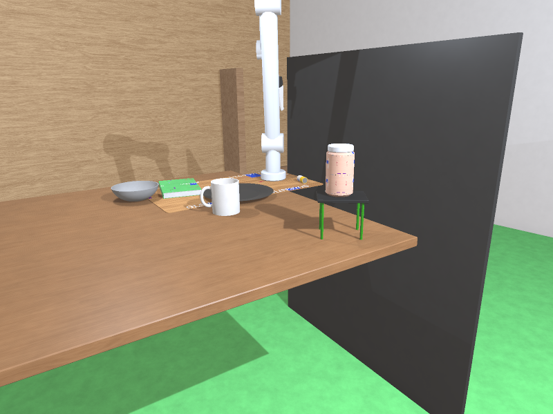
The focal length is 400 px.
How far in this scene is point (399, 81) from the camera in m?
1.46

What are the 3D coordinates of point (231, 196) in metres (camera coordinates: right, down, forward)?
(-0.140, -0.032, 1.262)

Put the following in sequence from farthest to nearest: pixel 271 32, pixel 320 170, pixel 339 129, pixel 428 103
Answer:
pixel 320 170 → pixel 339 129 → pixel 271 32 → pixel 428 103

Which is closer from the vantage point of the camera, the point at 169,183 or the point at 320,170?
the point at 169,183

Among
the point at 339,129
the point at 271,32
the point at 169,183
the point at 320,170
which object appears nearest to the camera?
the point at 271,32

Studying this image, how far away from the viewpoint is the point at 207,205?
129.0 cm

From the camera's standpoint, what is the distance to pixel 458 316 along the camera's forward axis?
4.641 feet

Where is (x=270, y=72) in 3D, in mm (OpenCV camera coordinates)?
(-23, -517, 1542)

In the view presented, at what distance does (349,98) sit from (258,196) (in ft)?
1.98

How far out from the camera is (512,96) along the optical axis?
1.16 m

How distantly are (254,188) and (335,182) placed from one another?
0.58 m

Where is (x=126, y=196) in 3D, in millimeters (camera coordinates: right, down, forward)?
(-522, -35, 1391)

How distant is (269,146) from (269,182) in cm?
15.0

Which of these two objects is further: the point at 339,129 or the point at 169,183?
the point at 339,129

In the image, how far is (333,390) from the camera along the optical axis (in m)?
1.73

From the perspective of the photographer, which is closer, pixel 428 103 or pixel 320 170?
pixel 428 103

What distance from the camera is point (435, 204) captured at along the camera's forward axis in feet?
4.65

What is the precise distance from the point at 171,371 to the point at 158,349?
19.4cm

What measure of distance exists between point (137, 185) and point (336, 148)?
0.85m

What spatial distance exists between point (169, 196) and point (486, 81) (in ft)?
3.64

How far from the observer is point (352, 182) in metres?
1.05

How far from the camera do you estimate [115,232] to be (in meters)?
1.14

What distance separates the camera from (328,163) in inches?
41.09
